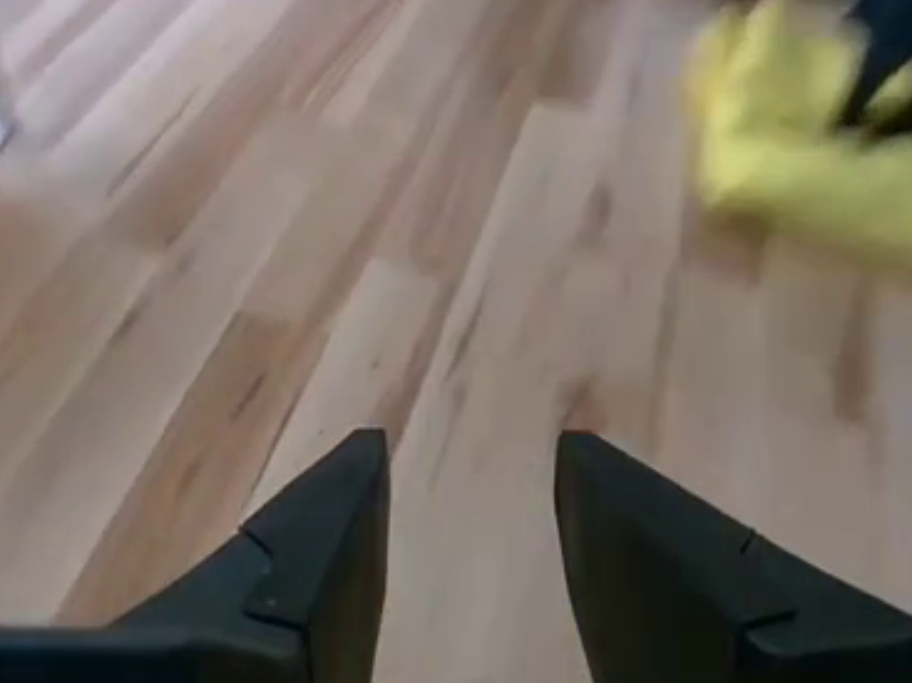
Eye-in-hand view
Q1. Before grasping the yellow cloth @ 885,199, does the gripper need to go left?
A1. no

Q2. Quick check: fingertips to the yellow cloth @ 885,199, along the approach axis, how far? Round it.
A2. roughly 0.29 meters

